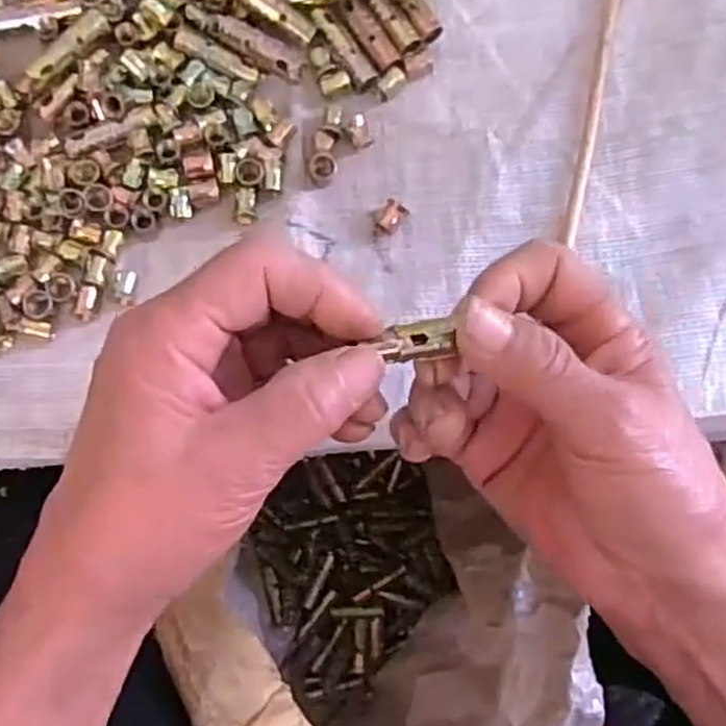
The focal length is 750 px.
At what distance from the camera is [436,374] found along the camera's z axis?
0.787 feet

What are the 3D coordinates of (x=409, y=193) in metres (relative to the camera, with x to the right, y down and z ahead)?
(0.020, -0.075, 0.336)

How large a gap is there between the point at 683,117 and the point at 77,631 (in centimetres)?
31.0

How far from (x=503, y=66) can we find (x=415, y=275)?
4.11 inches

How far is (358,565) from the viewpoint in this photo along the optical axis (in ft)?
1.756

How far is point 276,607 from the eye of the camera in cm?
53.1

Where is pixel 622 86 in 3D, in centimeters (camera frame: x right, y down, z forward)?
(11.2, -12.1, 33.7)

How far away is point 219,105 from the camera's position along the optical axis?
1.068 ft

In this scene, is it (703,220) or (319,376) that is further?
(703,220)

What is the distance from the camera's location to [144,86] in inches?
12.76

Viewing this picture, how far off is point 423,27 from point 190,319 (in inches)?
8.02

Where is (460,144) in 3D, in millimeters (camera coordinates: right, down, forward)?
(42, -97, 337)

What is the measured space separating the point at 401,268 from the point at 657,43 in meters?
0.151

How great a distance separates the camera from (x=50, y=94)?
315mm

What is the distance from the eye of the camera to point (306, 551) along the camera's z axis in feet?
1.769

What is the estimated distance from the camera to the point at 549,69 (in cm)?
34.2

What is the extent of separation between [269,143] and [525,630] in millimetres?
290

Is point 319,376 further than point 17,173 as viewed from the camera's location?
No

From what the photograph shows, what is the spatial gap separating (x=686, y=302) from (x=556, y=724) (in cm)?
23.0

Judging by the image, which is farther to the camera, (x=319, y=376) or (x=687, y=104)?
(x=687, y=104)

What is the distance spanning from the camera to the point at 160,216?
12.49 inches
